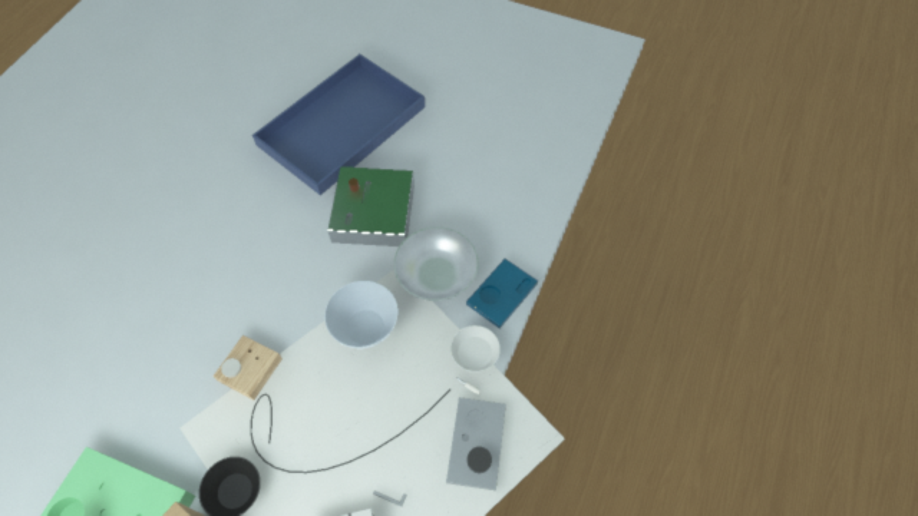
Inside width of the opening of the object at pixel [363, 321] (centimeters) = 11
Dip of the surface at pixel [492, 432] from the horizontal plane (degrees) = 0
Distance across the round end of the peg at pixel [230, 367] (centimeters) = 3
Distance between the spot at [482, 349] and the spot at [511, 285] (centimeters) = 12
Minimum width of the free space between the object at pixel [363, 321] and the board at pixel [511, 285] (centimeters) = 12
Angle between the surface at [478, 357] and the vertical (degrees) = 89
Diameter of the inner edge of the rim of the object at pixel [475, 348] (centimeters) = 8
